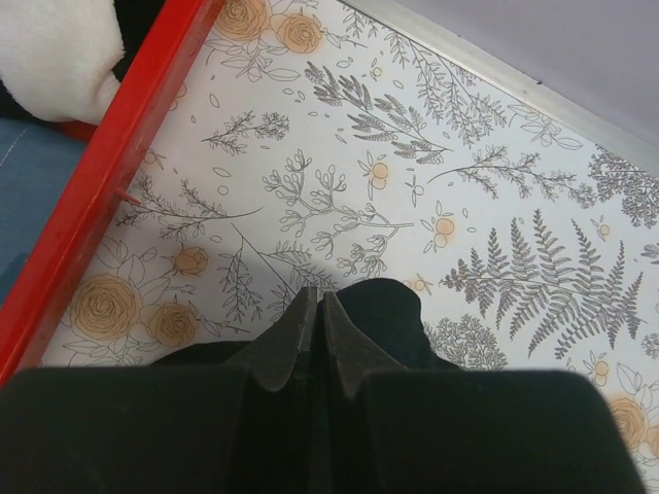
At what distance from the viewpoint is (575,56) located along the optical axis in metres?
0.265

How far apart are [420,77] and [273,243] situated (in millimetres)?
151

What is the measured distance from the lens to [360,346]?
0.299 feet

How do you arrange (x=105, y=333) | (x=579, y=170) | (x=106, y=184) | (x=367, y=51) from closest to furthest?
1. (x=106, y=184)
2. (x=105, y=333)
3. (x=367, y=51)
4. (x=579, y=170)

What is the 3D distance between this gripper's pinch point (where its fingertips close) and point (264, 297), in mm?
108

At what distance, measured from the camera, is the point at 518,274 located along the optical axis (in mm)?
279

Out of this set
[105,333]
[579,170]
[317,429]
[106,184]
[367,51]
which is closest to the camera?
[317,429]

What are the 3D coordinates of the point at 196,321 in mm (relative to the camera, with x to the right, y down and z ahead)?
(-76, 43, 244)

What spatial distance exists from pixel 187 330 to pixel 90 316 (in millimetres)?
57

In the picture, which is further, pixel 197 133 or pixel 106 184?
pixel 197 133

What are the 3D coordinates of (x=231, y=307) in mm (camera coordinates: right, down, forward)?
(-55, 35, 248)

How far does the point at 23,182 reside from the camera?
0.203 m

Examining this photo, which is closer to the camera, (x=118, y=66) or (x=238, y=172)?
(x=118, y=66)

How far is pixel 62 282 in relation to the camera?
6.78 inches

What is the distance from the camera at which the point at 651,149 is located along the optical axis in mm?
301

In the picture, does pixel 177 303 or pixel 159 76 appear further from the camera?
pixel 177 303

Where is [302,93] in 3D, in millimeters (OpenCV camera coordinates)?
(-12, -102, 261)

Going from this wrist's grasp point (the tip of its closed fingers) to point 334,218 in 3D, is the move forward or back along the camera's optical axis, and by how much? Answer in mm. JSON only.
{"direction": "forward", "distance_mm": 111}

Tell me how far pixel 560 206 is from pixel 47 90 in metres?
0.316

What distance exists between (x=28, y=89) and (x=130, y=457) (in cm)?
21.3

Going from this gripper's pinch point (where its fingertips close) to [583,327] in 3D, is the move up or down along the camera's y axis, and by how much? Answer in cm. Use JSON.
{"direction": "down", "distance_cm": 3.7}

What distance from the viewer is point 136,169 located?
9.17 inches

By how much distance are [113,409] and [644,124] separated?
14.81 inches

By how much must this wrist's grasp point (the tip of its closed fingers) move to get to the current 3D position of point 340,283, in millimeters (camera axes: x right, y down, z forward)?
(13, 3, 110)

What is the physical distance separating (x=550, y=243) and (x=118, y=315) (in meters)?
0.289

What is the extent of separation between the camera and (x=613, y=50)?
0.815 feet

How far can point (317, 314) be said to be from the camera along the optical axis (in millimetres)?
118
